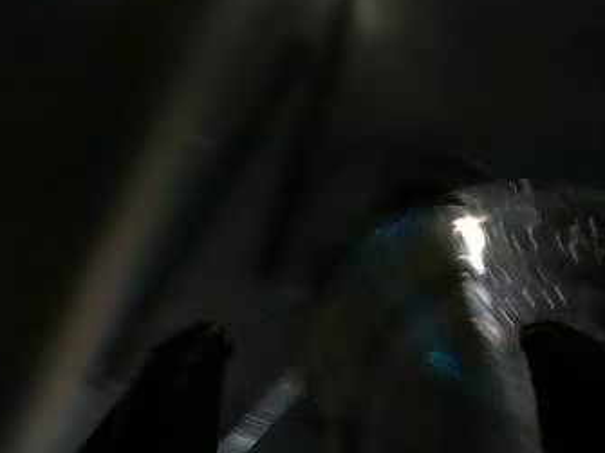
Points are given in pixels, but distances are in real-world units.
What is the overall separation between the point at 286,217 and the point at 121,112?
0.102 m

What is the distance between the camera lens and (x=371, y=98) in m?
0.392

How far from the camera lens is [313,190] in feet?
1.248

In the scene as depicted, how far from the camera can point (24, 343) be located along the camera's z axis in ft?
1.166

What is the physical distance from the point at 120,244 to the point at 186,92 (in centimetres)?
9.2

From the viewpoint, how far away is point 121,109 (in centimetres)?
38.7

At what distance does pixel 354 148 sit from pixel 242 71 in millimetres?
84

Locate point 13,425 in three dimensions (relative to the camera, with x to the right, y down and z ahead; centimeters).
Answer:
(-14.0, 9.6, 35.3)

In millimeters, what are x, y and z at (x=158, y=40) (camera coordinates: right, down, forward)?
(-78, -100, 400)

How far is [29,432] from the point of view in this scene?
35.6 cm

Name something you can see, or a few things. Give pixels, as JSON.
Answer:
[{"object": "bowl", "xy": [445, 410]}]

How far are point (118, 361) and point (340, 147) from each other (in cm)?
15.9

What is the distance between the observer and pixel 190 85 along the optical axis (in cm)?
41.2

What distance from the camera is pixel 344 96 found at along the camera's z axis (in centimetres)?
39.8

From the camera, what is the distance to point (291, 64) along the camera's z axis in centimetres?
41.4
